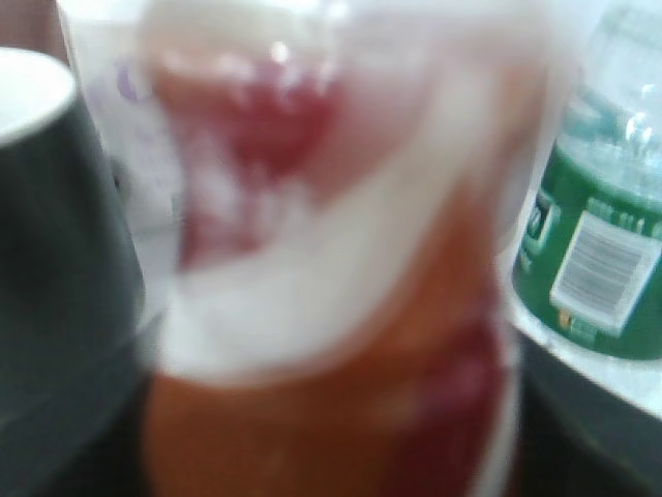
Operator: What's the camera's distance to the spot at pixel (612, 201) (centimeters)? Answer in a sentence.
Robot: The distance from the camera to the spot at pixel (612, 201) is 12.7 centimeters.
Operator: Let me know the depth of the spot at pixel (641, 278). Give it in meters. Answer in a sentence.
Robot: Along the camera's viewing axis, the spot at pixel (641, 278) is 0.132 meters out.
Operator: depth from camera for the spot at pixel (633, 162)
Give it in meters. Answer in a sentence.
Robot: The camera is separated from the spot at pixel (633, 162) by 0.123 meters.
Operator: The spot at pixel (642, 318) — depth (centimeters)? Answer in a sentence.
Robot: From the lens, the spot at pixel (642, 318) is about 13.9 centimeters away.
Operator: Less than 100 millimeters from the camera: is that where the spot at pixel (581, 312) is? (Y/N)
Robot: N.
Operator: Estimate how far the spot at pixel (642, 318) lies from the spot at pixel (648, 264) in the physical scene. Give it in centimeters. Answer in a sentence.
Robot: The distance from the spot at pixel (648, 264) to the spot at pixel (642, 318) is 1.9 centimeters.
